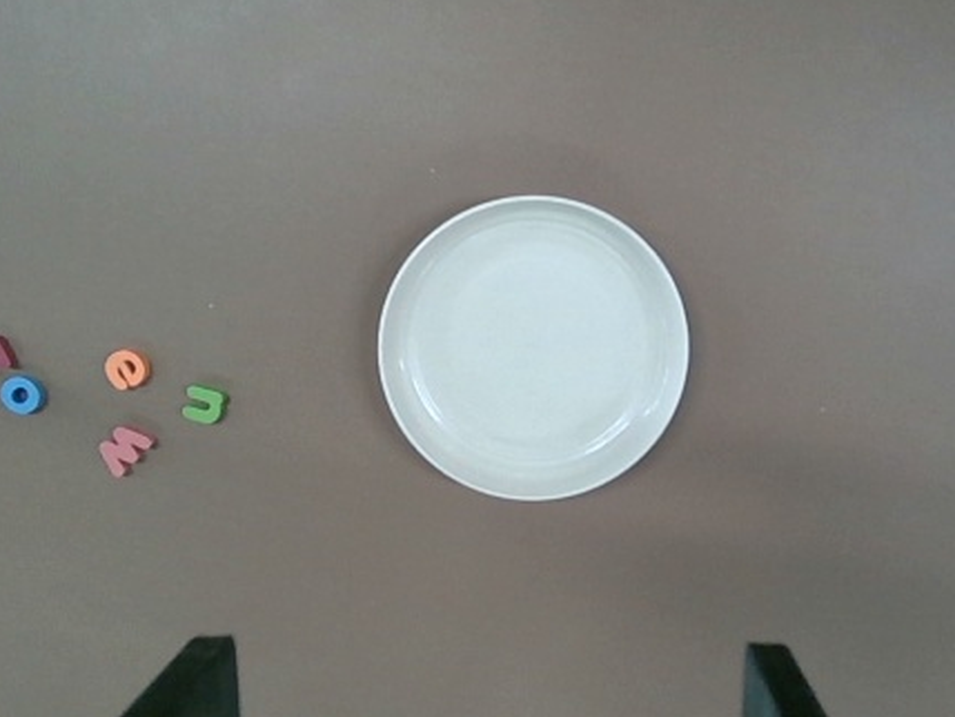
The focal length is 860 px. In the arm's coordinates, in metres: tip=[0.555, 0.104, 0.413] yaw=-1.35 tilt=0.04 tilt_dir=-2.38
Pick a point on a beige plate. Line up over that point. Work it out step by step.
Beige plate: at (533, 348)
Where the gripper would land: (519, 344)
Error right in the image: about 0.010 m
Error up in the image: about -0.003 m
Image right, in the arm's axes = (cos(yaw), sin(yaw)) = (cos(-1.35), sin(-1.35)) = (0.219, -0.976)
Image up, in the arm's axes = (-sin(yaw), cos(yaw)) = (0.976, 0.219)
Move = error right * image right + error up * image up = 0.010 * (0.219, -0.976) + (-0.003) * (0.976, 0.219) = (-0.001, -0.010) m
Target = tip + move = (0.555, 0.104) + (-0.001, -0.010) = (0.554, 0.094) m
Length of the move = sqrt((-0.001)^2 + (-0.010)^2) = 0.010 m
Lined up to begin with (within 0.02 m)? 0.010 < 0.02, so yes
